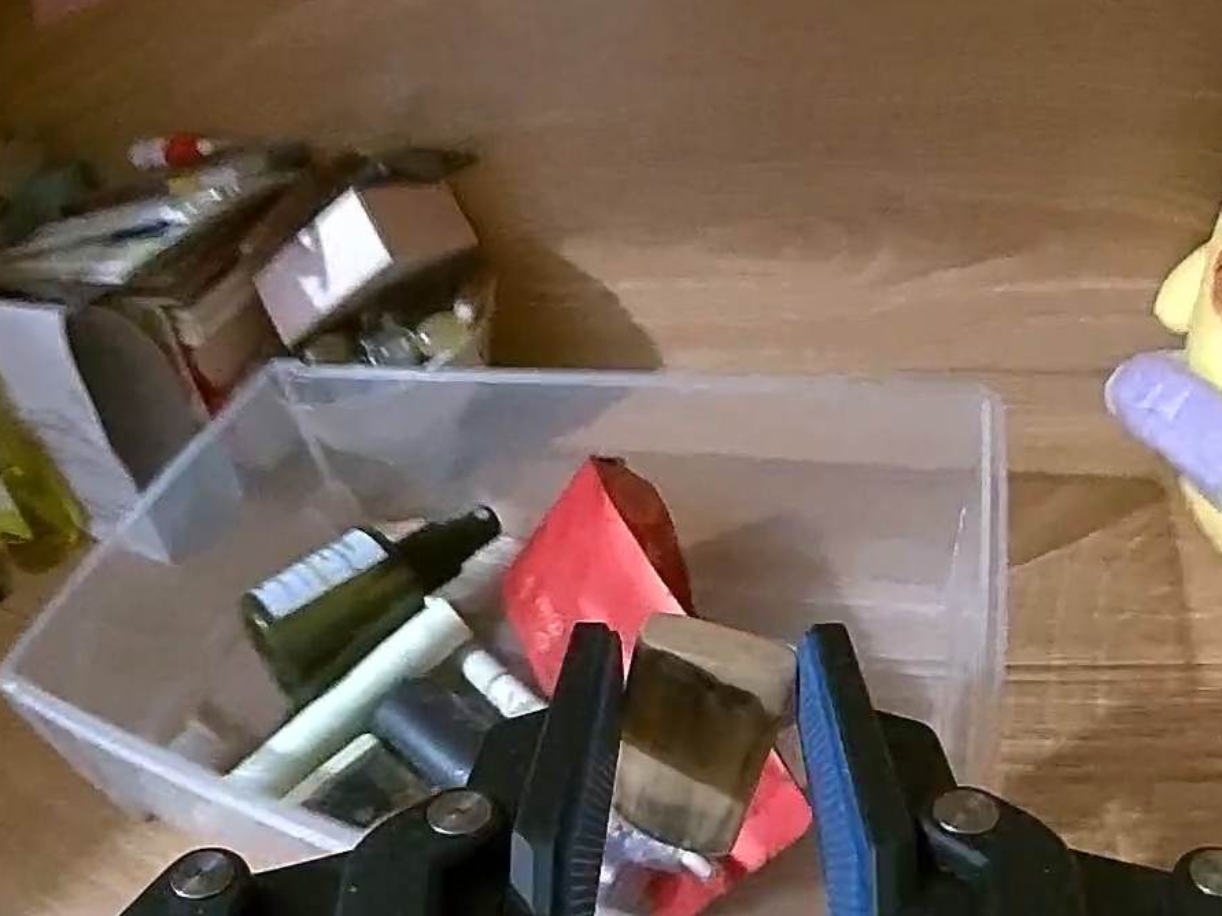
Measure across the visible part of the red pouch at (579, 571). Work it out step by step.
Actual span ~ 5.7 cm
Opposite edges: (505, 608), (674, 526)
Span in pixels = sqrt((674 - 505)**2 + (608 - 526)**2) = 188 px
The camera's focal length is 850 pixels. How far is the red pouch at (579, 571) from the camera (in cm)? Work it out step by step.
Distance from the camera = focal length * actual span / span in pixels = 850 * 5.7 / 188 = 25.8 cm
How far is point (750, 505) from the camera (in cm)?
26.6
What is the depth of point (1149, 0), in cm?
24.3
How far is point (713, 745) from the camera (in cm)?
12.1
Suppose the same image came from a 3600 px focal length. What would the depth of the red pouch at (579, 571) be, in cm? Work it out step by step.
Distance from the camera = focal length * actual span / span in pixels = 3600 * 5.7 / 188 = 109.1 cm
